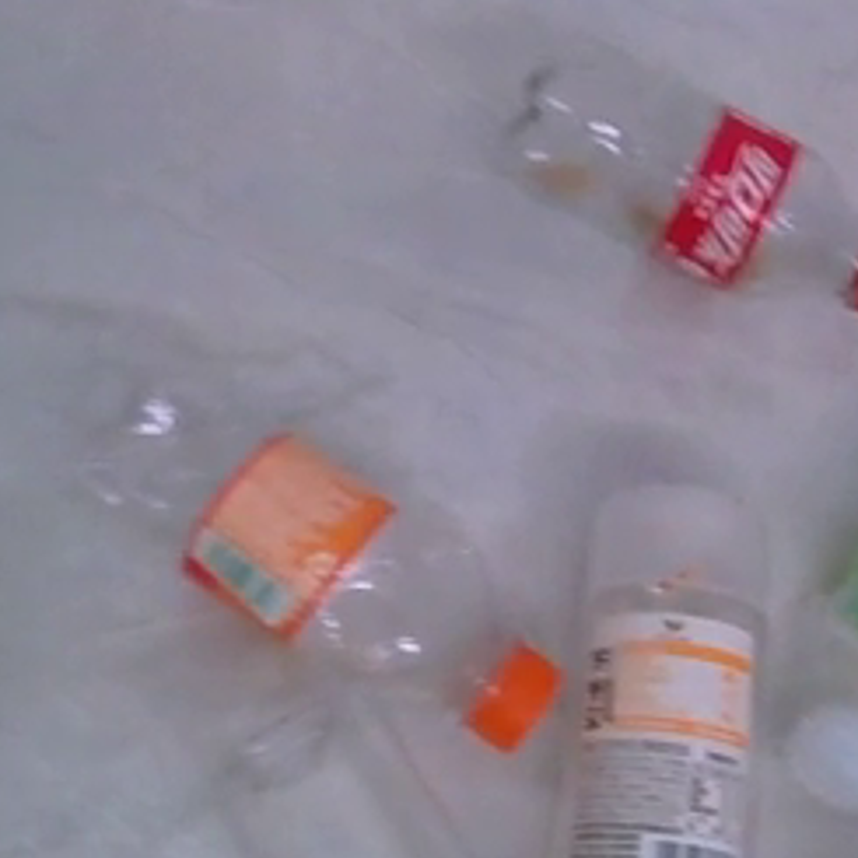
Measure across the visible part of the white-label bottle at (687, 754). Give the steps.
Actual span ≈ 5.0 cm
Edge pixels: (577, 746), (752, 760)
Span in the image = sqrt((752 - 577)^2 + (760 - 746)^2) = 176 px
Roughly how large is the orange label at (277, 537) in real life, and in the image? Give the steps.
Actual span ≈ 4.9 cm
Edge pixels: (228, 600), (334, 465)
Span in the image = sqrt((334 - 228)^2 + (600 - 465)^2) = 172 px
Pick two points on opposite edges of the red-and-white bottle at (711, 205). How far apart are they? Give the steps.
Actual span ≈ 5.8 cm
Edge pixels: (680, 269), (754, 122)
Span in the image = sqrt((754 - 680)^2 + (269 - 122)^2) = 165 px
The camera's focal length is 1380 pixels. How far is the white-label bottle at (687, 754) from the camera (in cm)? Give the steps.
Depth = focal length * actual span / span in the image = 1380 * 5.0 / 176 = 39.2 cm
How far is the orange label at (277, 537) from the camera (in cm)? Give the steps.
Depth = focal length * actual span / span in the image = 1380 * 4.9 / 172 = 39.3 cm
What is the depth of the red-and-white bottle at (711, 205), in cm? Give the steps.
Depth = focal length * actual span / span in the image = 1380 * 5.8 / 165 = 48.5 cm
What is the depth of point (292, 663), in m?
0.43
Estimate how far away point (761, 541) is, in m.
0.44
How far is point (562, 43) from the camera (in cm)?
57.0
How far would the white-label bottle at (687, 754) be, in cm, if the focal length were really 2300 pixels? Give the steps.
Depth = focal length * actual span / span in the image = 2300 * 5.0 / 176 = 65.3 cm
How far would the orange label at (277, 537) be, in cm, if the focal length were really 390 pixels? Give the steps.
Depth = focal length * actual span / span in the image = 390 * 4.9 / 172 = 11.1 cm
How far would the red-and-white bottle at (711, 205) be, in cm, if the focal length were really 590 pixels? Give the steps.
Depth = focal length * actual span / span in the image = 590 * 5.8 / 165 = 20.7 cm
